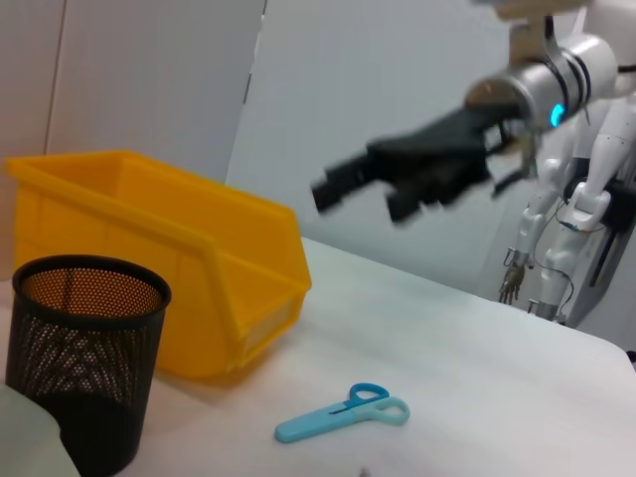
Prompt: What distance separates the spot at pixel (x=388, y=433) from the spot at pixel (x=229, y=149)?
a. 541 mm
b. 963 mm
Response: a.

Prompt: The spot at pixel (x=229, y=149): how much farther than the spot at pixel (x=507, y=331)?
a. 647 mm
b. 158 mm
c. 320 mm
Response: b.

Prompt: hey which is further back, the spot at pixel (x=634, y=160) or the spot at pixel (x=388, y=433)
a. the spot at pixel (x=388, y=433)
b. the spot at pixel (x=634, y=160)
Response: b.

